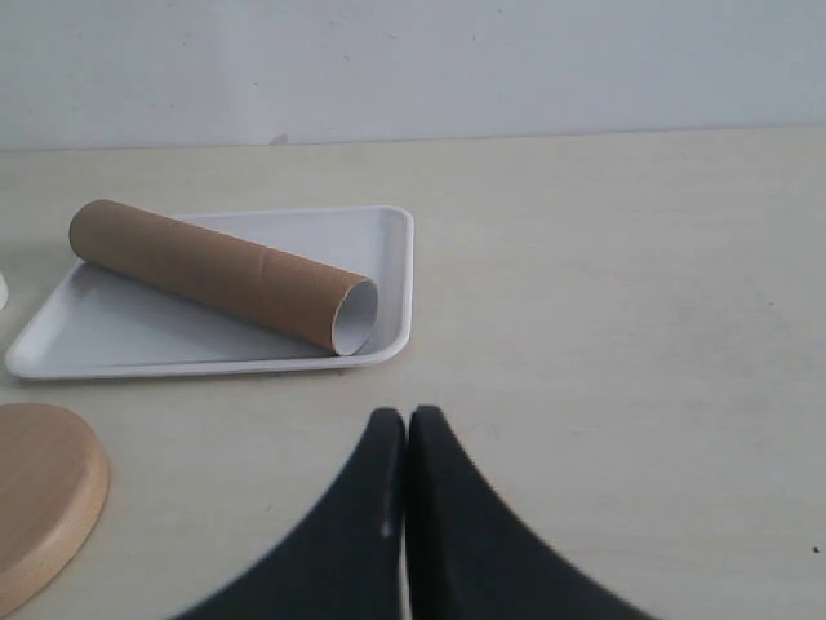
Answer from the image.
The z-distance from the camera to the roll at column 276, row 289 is 0.388 m.
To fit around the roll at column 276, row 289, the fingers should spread 0.048 m.
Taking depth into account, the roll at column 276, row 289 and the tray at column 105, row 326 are 0.149 m apart.
